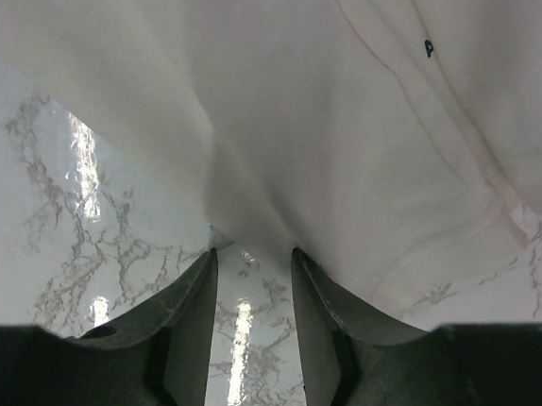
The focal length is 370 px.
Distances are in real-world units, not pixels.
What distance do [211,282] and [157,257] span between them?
0.04m

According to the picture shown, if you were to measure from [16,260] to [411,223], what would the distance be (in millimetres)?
159

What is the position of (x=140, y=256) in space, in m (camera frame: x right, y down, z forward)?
(-0.053, 0.022, 0.147)

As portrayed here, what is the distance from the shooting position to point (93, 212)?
137mm

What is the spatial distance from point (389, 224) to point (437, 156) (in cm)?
3.2

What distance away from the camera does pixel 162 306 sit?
8.9 cm

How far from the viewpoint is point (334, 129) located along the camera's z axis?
13.2cm

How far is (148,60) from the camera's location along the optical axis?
0.12m

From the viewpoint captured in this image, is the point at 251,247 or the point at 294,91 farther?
the point at 251,247

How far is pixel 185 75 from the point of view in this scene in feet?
0.39

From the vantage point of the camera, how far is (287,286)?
162mm

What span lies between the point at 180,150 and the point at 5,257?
0.08 metres

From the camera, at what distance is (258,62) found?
12.0 cm

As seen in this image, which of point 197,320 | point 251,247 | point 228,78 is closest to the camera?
point 197,320

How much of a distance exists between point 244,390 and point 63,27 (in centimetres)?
17.6

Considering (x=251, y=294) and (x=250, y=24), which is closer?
(x=250, y=24)

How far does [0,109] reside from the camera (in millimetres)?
118

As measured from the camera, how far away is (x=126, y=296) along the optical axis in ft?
0.51

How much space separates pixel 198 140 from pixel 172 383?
0.08 meters

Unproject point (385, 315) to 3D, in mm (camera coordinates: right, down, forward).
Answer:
(26, 26, 86)

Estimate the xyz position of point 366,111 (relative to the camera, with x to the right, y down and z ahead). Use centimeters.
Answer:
(3.4, -3.2, 13.1)

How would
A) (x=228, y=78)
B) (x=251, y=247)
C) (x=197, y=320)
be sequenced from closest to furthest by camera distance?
1. (x=197, y=320)
2. (x=228, y=78)
3. (x=251, y=247)

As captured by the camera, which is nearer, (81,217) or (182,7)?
(182,7)
